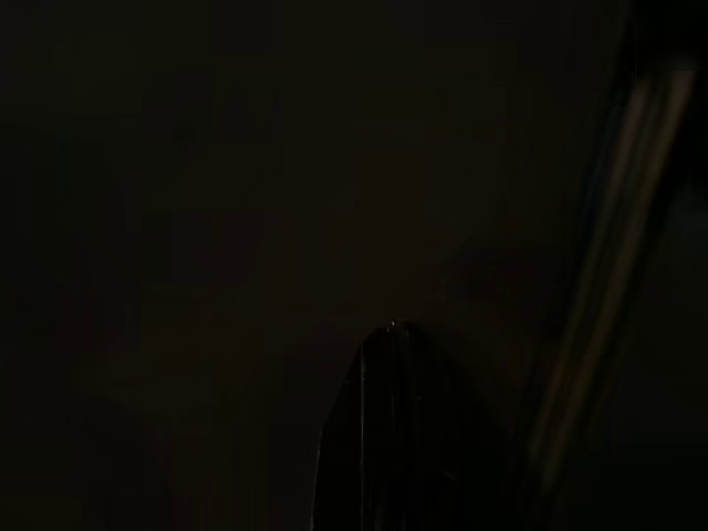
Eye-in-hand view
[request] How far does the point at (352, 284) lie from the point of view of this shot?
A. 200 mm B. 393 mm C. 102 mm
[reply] C. 102 mm
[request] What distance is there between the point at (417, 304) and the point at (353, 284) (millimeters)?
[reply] 15 mm
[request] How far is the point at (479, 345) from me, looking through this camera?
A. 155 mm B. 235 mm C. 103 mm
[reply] C. 103 mm
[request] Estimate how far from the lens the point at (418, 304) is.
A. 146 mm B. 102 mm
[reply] B. 102 mm
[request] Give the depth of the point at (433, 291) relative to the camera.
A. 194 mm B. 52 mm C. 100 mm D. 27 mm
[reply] C. 100 mm
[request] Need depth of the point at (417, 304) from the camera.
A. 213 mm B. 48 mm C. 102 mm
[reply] C. 102 mm
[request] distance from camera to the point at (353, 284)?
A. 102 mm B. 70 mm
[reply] A. 102 mm
